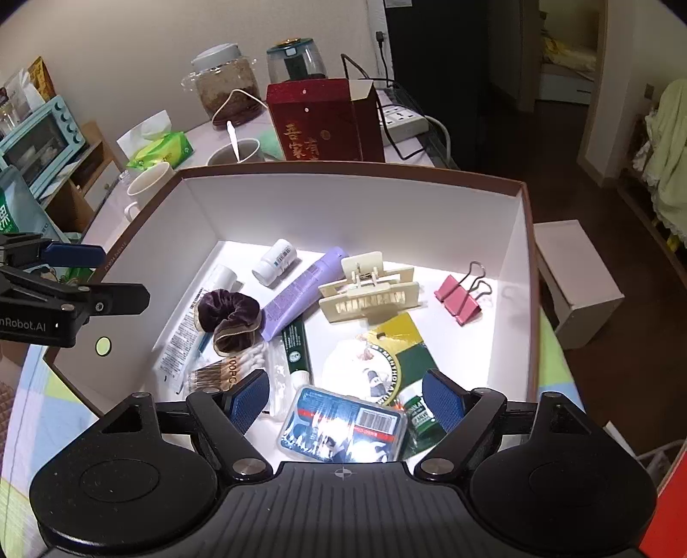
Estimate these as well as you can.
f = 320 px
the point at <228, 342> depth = 11.0 in
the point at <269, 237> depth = 14.0 in
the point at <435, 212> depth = 9.8 in
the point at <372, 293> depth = 10.0 in
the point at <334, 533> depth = 1.6 in
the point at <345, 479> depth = 2.1 in
